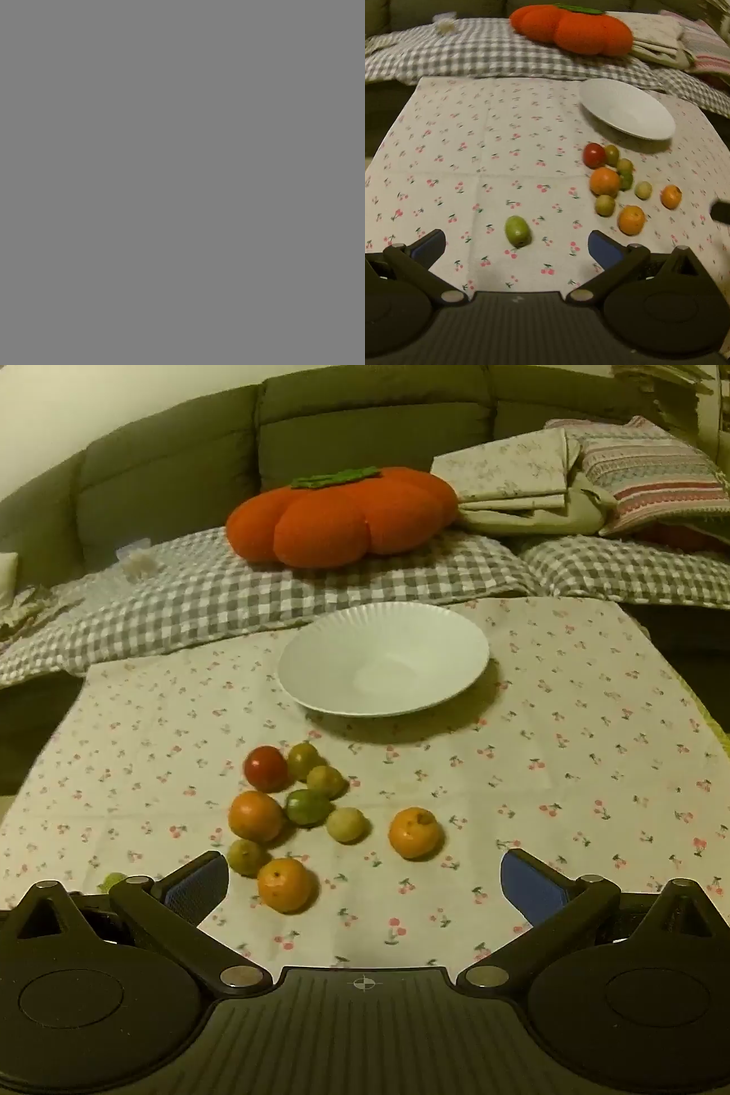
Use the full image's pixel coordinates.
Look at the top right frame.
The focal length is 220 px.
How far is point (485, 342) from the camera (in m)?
0.04
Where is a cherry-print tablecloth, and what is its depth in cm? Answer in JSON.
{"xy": [475, 164], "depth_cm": 31.1}
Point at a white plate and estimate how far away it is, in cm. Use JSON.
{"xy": [628, 112], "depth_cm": 41.6}
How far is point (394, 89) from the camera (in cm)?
48.0
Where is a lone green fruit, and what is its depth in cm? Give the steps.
Location: (518, 231)
Edges: (506, 237), (529, 226)
Apparent span = sqrt((529 - 506)**2 + (237 - 226)**2) = 25 px
True span ~ 2.7 cm
Distance = focal length * true span / apparent span = 220 * 2.7 / 25 = 23.8 cm
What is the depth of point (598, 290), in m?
0.06
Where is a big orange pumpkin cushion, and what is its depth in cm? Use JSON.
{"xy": [573, 30], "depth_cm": 41.7}
